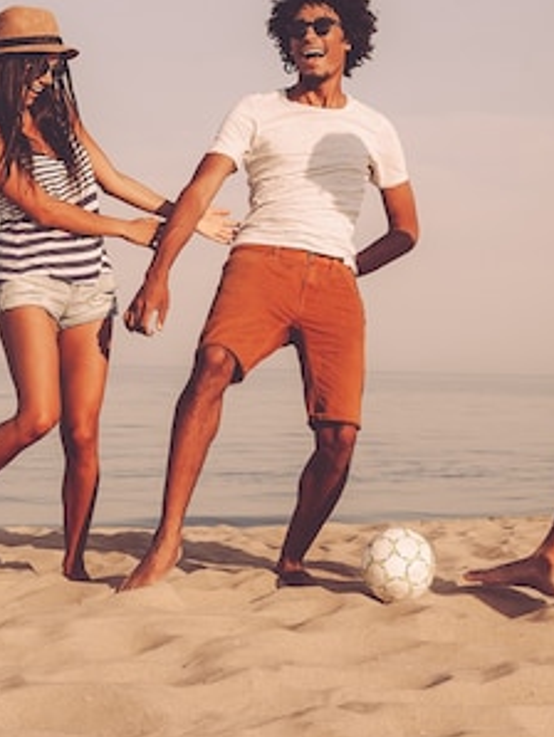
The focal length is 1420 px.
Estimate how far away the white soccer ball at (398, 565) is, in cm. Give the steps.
Endpoints: (398, 526), (398, 603)
Real size ≈ 28.6 cm
Size in pixels = 603 - 526 = 77 px
Distance = focal length × real size / size in pixels = 1420 × 28.6 / 77 = 527.4 cm
